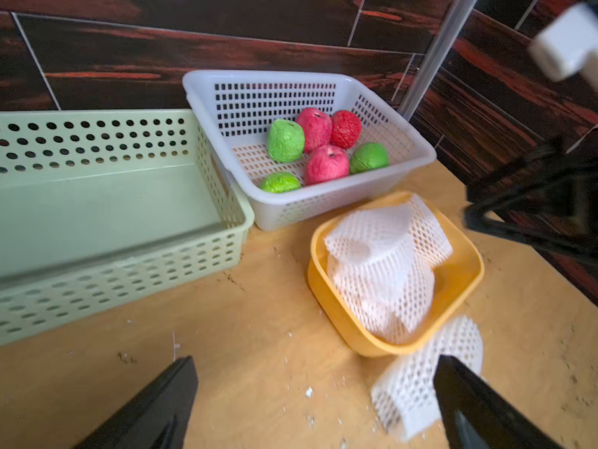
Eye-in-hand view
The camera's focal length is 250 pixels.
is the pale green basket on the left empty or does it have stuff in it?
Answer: looks empty
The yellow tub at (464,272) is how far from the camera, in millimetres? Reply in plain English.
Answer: Close to 352 mm.
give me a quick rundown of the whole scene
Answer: A tan tabletop holds a pale green basket on the left, a white basket with pink, red and green round objects, and a yellow container with white mesh-like cloth in it. Another piece of the white cloth lies on the table beside the yellow container. Dark gripper fingers show at the bottom, a blurry black and white mechanical part is on the right, and there's a dark reddish wood-look wall behind.
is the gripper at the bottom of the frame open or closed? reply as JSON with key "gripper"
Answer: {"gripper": "open"}
